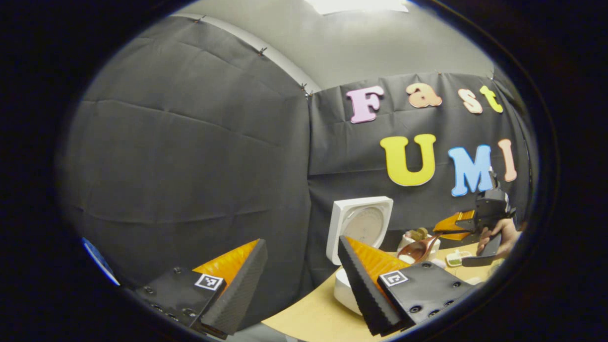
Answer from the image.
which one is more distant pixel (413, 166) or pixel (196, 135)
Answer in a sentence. Pixel (413, 166) lies farther out.
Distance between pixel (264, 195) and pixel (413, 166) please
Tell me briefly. About 34.8 inches.
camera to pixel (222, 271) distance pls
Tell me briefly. Roughly 3.1 inches from the viewpoint.
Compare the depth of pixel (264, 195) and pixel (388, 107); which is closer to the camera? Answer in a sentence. Pretty sure it's pixel (264, 195).
